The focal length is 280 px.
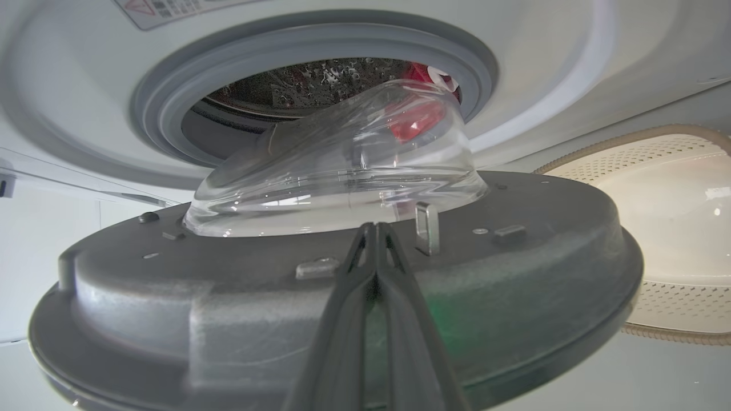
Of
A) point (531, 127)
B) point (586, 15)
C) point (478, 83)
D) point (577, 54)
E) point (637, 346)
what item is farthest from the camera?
point (637, 346)

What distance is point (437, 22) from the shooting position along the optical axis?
0.496ft

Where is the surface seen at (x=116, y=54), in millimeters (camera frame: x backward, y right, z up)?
(-148, -136, 92)

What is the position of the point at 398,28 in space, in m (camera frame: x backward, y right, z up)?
(-0.153, 0.018, 0.107)

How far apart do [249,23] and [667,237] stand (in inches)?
20.70

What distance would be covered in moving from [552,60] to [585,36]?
0.093 ft

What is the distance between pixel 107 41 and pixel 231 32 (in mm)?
63

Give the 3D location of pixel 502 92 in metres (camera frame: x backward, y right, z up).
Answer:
(-0.228, 0.110, 0.107)

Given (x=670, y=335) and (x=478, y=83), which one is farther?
(x=670, y=335)

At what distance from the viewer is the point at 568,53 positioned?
174 mm

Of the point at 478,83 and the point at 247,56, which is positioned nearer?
the point at 247,56

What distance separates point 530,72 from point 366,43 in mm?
122

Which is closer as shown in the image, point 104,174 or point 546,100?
point 546,100

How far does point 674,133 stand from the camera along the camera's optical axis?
0.268 m

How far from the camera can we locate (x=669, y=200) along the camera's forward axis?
1.147ft

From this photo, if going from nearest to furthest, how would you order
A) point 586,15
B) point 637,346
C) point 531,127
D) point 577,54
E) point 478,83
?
point 586,15 → point 577,54 → point 478,83 → point 531,127 → point 637,346

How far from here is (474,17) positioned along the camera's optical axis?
0.484 feet

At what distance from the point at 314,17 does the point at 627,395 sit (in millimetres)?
621

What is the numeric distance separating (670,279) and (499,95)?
369mm

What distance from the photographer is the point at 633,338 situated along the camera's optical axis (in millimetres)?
407

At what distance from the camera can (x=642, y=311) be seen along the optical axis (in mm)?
384

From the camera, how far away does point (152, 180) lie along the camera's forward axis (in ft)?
1.244

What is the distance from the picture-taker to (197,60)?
0.515 ft
